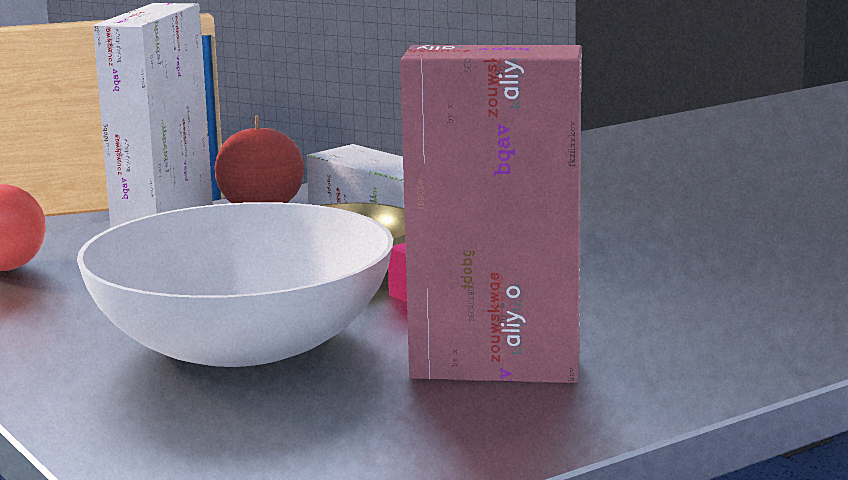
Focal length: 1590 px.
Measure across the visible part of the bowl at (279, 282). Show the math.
Real span: about 15.7 cm
Endpoints: (89, 291), (383, 278)
Apparent span = sqrt((383 - 89)^2 + (291 - 278)^2) = 294 px
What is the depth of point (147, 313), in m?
0.82
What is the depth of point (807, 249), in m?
1.05
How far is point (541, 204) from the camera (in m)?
0.81
